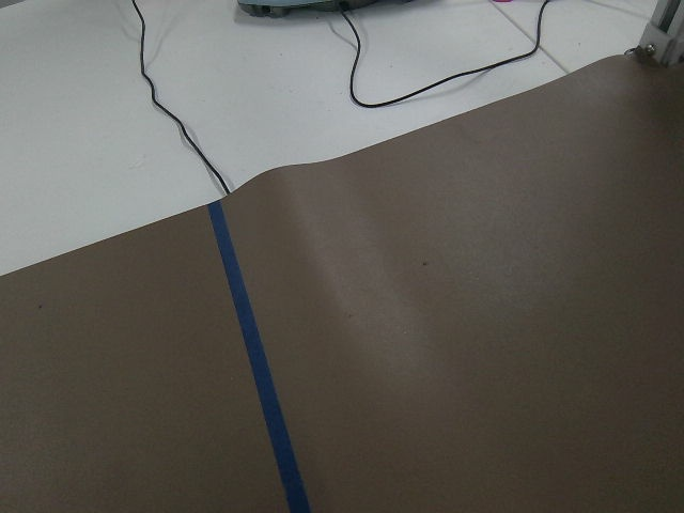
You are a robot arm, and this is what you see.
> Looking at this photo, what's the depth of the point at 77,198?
It's roughly 548 millimetres from the lens.
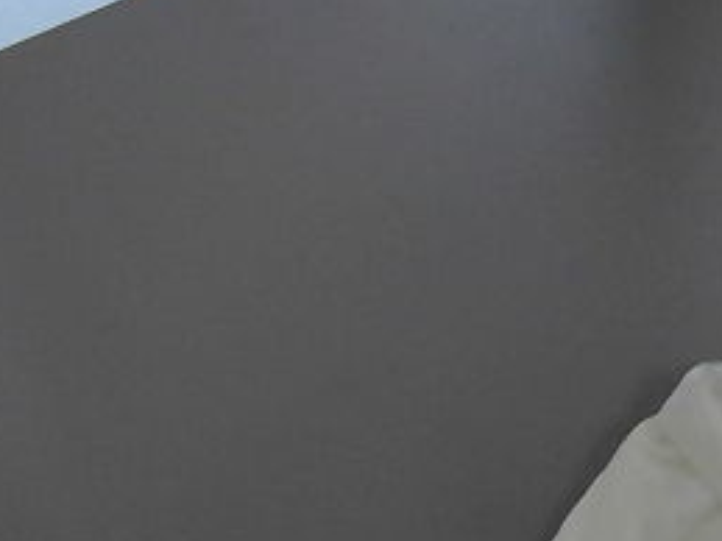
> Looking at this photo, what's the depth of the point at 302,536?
It's roughly 375 millimetres from the lens.
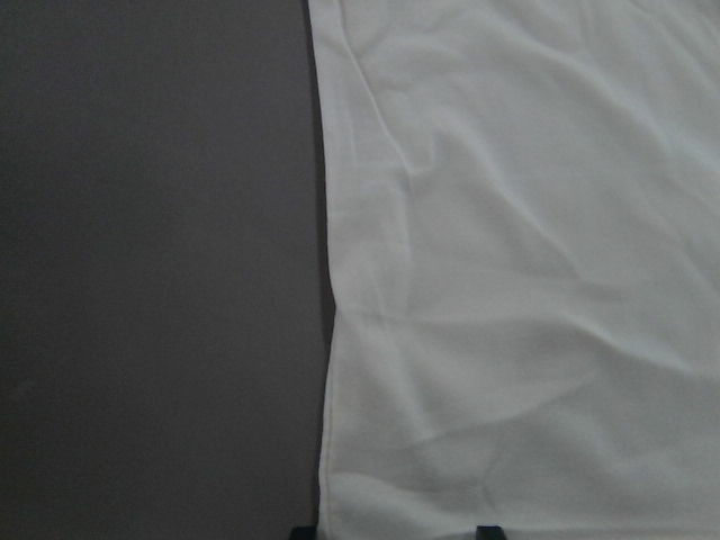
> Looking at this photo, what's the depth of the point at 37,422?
It's roughly 155 millimetres from the lens.
